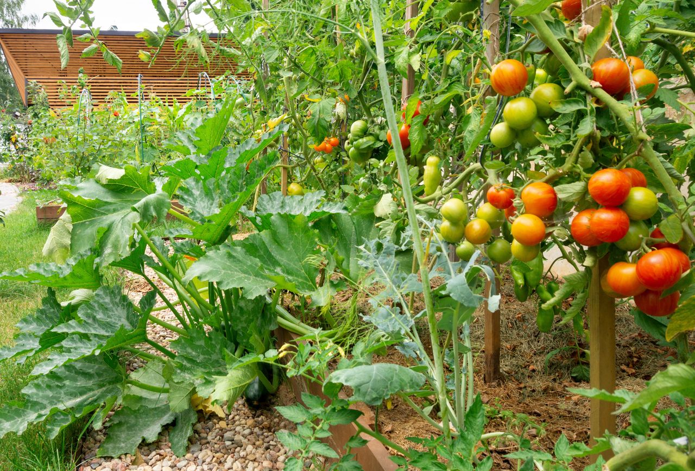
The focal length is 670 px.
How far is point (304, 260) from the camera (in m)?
1.543
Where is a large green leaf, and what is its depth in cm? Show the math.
Location: (267, 260)
Endpoints: (187, 272), (319, 253)
Apparent size = sqrt((319 - 187)**2 + (272 - 253)**2) = 133 px
Physical size ~ 30.4 cm
Depth = focal length * physical size / apparent size = 670 * 30.4 / 133 = 153.1 cm
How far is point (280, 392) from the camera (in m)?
1.910
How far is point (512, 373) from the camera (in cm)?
177.1
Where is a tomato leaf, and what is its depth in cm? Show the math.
Location: (599, 34)
Endpoints: (587, 61), (610, 7)
Apparent size = sqrt((610 - 587)**2 + (61 - 7)**2) = 59 px
Physical size ~ 8.2 cm
Depth = focal length * physical size / apparent size = 670 * 8.2 / 59 = 93.1 cm
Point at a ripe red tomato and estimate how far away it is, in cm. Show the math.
Location: (659, 270)
Endpoints: (637, 270), (682, 269)
Apparent size = sqrt((682 - 637)**2 + (270 - 269)**2) = 45 px
Physical size ~ 5.8 cm
Depth = focal length * physical size / apparent size = 670 * 5.8 / 45 = 86.4 cm
